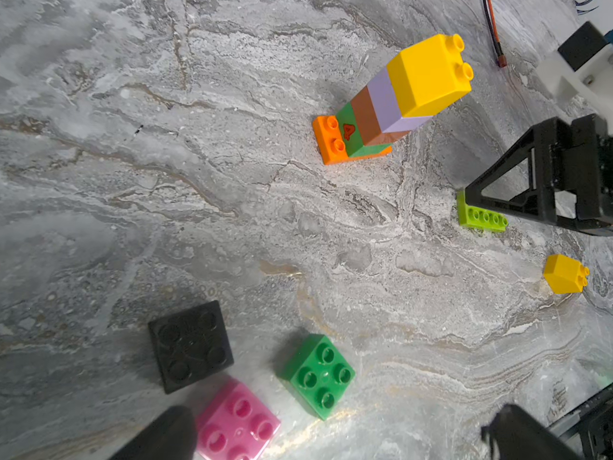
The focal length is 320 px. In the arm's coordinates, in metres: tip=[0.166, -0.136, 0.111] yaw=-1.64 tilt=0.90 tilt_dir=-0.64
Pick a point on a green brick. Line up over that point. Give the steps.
Green brick: pixel (319, 373)
Going straight down, the gripper lands at: (249, 385)
Gap right in the picture ≈ 0.040 m
Gap up in the picture ≈ 0.003 m
Picture right, in the arm's axes = (cos(yaw), sin(yaw)) = (cos(-1.64), sin(-1.64)) = (-0.069, -0.998)
Picture up, in the arm's axes = (-sin(yaw), cos(yaw)) = (0.998, -0.069)
Move = gap right × picture right + gap up × picture up = 0.040 × (-0.069, -0.998) + 0.003 × (0.998, -0.069) = (0.000, -0.040) m
Goal = tip + move = (0.166, -0.136) + (0.000, -0.040) = (0.166, -0.176) m
Length of the move = √(0.000² + (-0.040)²) = 0.040 m
Lined up to begin with (within 0.02 m)? 0.040 ≥ 0.02, so no
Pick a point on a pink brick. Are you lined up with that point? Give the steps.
Pink brick: pixel (235, 426)
Going straight down, the gripper lands at: (249, 385)
Gap right in the picture ≈ -0.005 m
Gap up in the picture ≈ -0.017 m
Picture right, in the arm's axes = (cos(yaw), sin(yaw)) = (cos(-1.64), sin(-1.64)) = (-0.069, -0.998)
Picture up, in the arm's axes = (-sin(yaw), cos(yaw)) = (0.998, -0.069)
Move = gap right × picture right + gap up × picture up = -0.005 × (-0.069, -0.998) + (-0.017) × (0.998, -0.069) = (-0.017, 0.006) m
Goal = tip + move = (0.166, -0.136) + (-0.017, 0.006) = (0.149, -0.130) m
Length of the move = √((-0.017)² + 0.006²) = 0.018 m
Lined up (within 0.02 m)? 0.018 < 0.02, so yes
